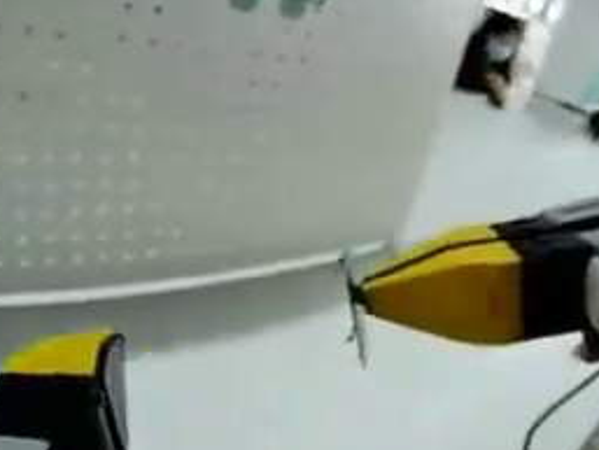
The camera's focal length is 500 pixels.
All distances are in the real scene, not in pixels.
(1) I'd like to know the distance between the spot at column 257, row 250 and the spot at column 402, row 278. Answer in a sentence.
Solution: It comes to 430 mm.
(2) I'd like to know the distance between the spot at column 555, row 115 and the spot at column 120, row 173. Answer in a sentence.
Solution: It comes to 2211 mm.
(3) I'd like to know the distance between the spot at column 229, row 166 and the spot at column 532, row 36. Answer in a sentence.
Solution: It comes to 4740 mm.
(4) am i right that the spot at column 404, row 15 is further from camera than the spot at column 532, row 36
True or false?
Solution: false
(5) What's the z-distance of the spot at column 257, row 250 from the camera? Answer in a sentence.
Solution: It's about 563 mm away.
(6) what is distance of the spot at column 120, row 173 to the camera
Tell me briefly.
Solution: 418 mm.
(7) I need to know: is the spot at column 402, row 278 over 340 mm from the camera? True or false?
Solution: false
